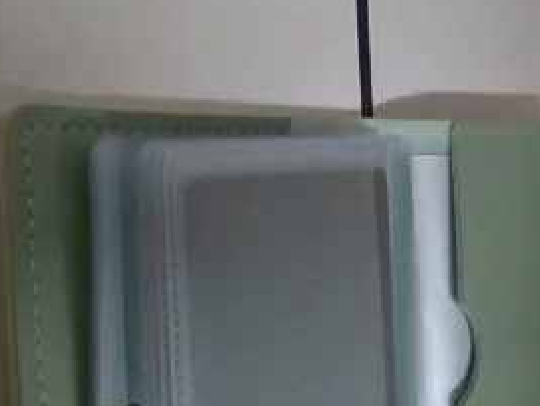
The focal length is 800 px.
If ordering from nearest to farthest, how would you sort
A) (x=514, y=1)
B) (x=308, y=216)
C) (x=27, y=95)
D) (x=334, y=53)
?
(x=27, y=95) < (x=308, y=216) < (x=334, y=53) < (x=514, y=1)

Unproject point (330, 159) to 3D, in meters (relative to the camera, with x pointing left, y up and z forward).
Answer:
(-0.011, 0.008, 0.145)

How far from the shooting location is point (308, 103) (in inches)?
6.28

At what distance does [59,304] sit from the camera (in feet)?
0.400

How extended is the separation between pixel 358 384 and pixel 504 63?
104mm

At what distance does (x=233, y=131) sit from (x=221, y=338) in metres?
0.039

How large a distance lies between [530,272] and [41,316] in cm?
12.2

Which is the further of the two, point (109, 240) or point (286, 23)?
point (286, 23)

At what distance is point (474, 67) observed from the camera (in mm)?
200

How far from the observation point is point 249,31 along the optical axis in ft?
0.488

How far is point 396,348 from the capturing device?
0.529 feet

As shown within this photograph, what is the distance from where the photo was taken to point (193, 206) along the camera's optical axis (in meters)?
0.125

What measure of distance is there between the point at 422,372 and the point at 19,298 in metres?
0.090

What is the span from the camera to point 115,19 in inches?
5.09

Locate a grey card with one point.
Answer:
[284,372]

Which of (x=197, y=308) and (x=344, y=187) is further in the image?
(x=344, y=187)

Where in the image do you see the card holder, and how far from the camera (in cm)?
[516, 272], 19.0 cm

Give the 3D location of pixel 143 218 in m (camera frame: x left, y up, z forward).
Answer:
(0.019, -0.002, 0.124)

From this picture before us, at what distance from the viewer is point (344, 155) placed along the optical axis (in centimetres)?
14.8
